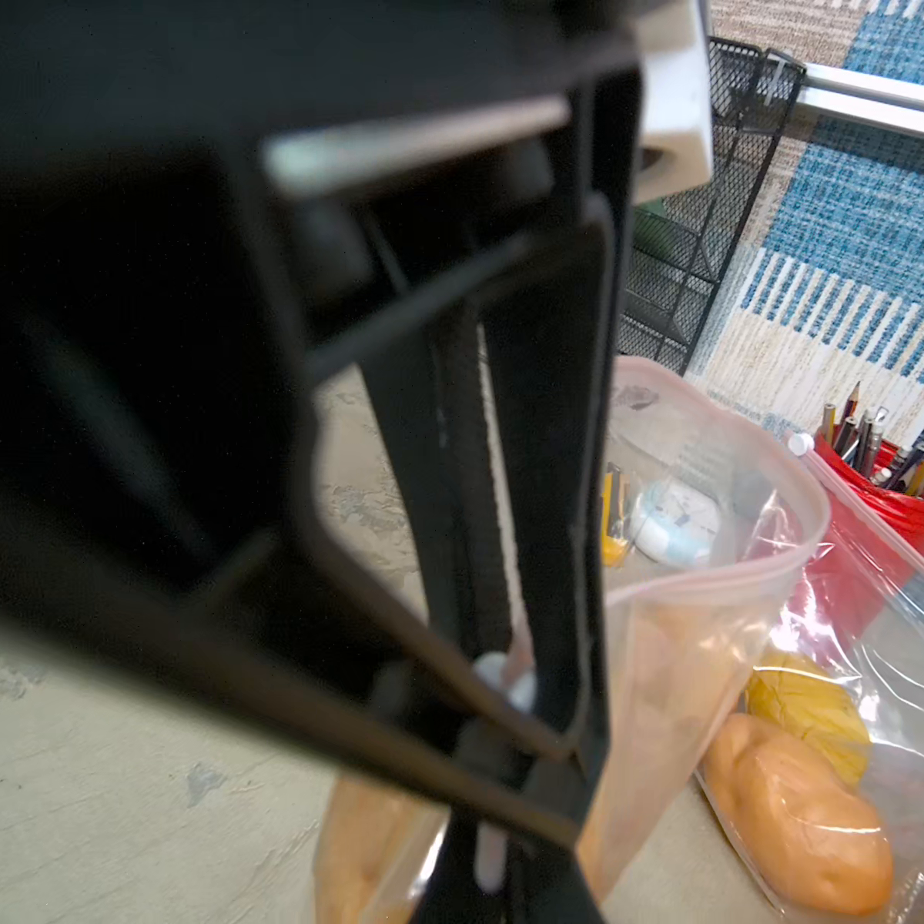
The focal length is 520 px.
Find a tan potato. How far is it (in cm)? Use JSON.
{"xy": [808, 829], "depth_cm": 24.2}
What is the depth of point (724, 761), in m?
0.274
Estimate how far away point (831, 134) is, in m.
0.492
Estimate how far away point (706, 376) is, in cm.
61.7
